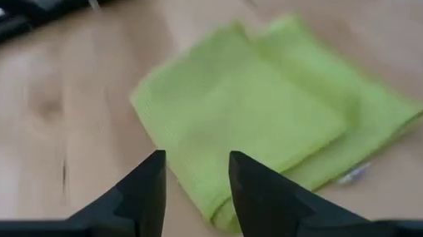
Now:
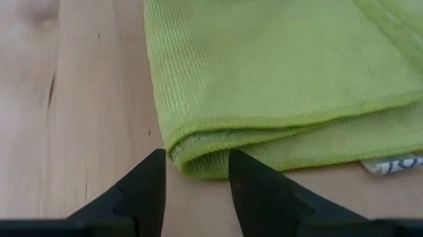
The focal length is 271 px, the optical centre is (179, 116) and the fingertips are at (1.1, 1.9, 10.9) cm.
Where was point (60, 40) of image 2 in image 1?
[65, 129]
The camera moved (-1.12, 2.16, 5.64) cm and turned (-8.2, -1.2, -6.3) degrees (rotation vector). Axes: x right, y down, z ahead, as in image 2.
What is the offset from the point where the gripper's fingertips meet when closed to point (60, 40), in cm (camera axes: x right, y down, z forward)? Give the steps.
Match in image 1: (65, 129)
Lens distortion: small
With the camera's turn undone = (65, 129) rotated by (8.2, 1.2, 6.3) degrees = (72, 78)
Shift in y = 78 - 40 = 38 px
Pixels from centre = 78 - 116 = -38 px
Depth = (focal length * move down - pixels from centre * move ahead) / shift = (271 * 2.16 - (-38) * 5.64) / 38 = (585.36 - (-214.32)) / 38 = 799.68 / 38 = 21.0 cm
Right of the camera = (x - centre x) * depth / focal length = (60 - 179) * 21.0 / 271 = -9.2 cm
Down from the camera = (y - centre y) * depth / focal length = (40 - 116) * 21.0 / 271 = -5.9 cm
From the fingertips = (right, down, depth) - fingertips = (-9.2, -5.9, 21.0) - (1.1, 1.9, 10.9) = (-10.3, -7.8, 10.1) cm
Would closing now pinch that exact spot? no
